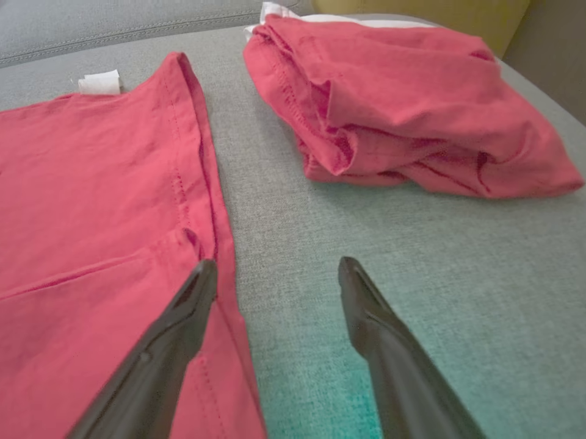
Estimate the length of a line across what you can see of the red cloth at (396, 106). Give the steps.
Physical size ≈ 14.8 cm
Opposite edges: (260, 94), (546, 120)
Apparent size = √((546 − 260)² + (120 − 94)²) = 287 px
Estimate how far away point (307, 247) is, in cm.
13.9
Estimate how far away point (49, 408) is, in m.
0.103
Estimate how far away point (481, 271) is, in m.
0.132
